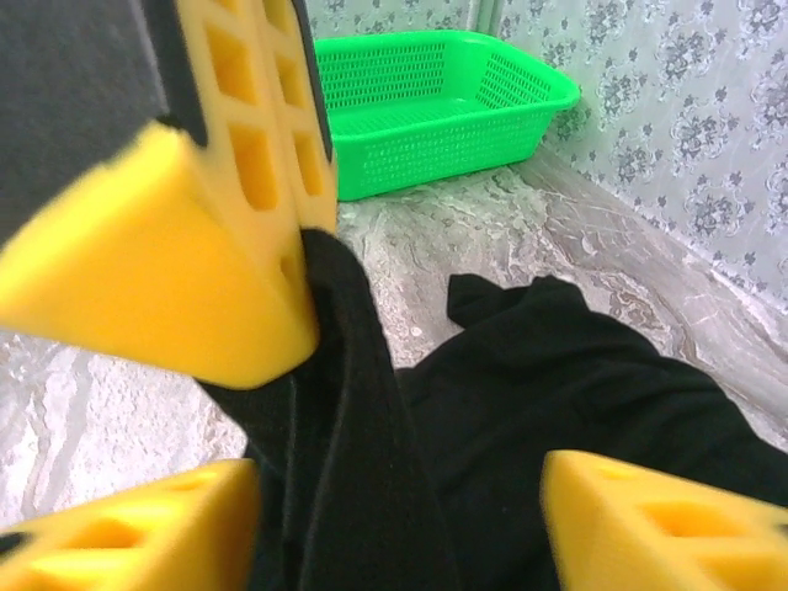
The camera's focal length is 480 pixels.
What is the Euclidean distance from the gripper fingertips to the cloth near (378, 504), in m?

Around 0.021m

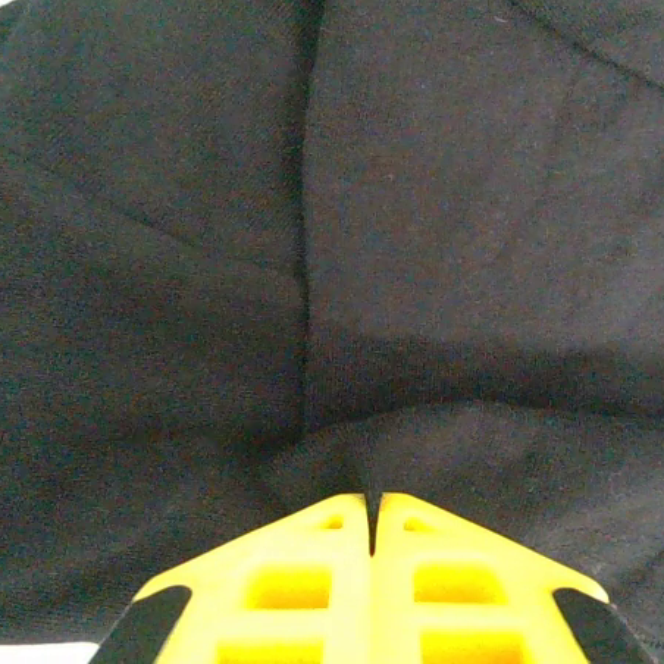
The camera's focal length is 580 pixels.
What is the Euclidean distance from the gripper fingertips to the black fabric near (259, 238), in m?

Around 0.057m

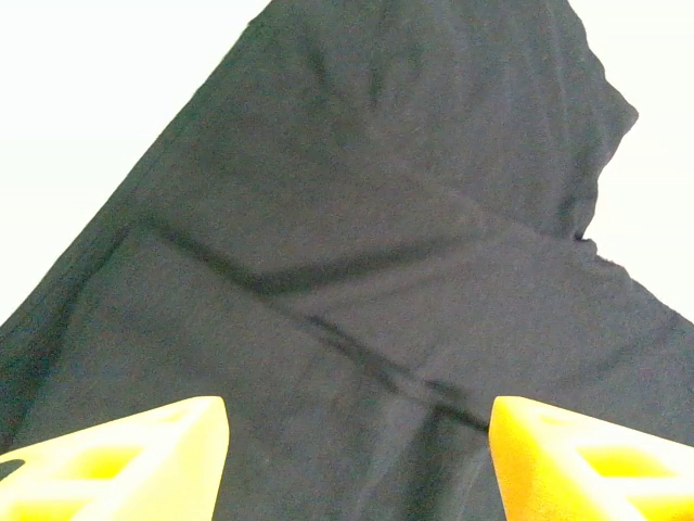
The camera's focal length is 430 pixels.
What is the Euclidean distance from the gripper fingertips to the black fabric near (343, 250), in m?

Around 0.109m

